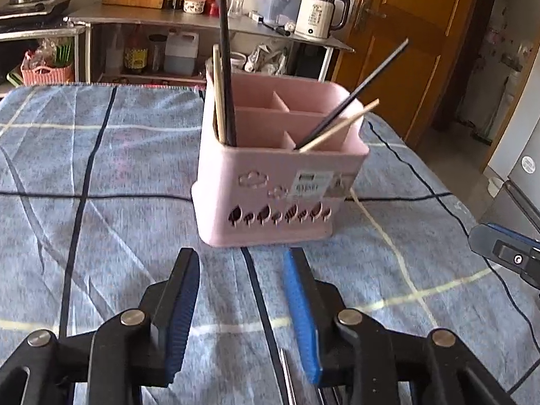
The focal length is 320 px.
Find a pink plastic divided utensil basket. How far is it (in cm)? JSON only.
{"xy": [257, 192], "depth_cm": 27.7}
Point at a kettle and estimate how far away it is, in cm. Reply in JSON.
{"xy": [318, 7], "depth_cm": 115.4}
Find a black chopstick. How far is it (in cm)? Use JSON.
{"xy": [228, 140], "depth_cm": 24.0}
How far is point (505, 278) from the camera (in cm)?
31.1
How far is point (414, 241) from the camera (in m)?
0.348
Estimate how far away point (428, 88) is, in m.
1.628
